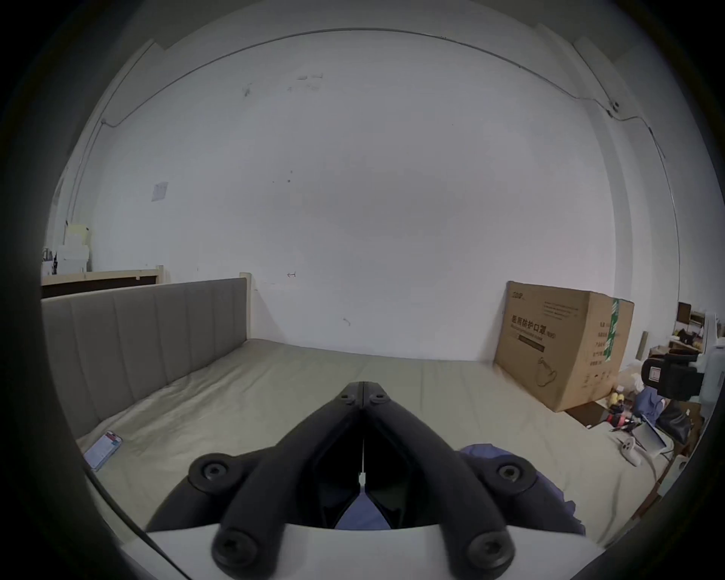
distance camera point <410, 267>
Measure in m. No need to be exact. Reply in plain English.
Point <410, 267> sits 1.12 m from the camera.
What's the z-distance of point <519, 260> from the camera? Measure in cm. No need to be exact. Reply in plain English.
Point <519, 260> is at a depth of 109 cm.
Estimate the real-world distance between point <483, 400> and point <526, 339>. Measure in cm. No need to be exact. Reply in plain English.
The direct distance between point <483, 400> and point <526, 339> works out to 43 cm.
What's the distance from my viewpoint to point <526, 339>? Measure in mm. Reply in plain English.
The camera sees point <526, 339> at a depth of 866 mm.
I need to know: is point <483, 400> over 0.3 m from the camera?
yes
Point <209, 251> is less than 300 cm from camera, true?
yes
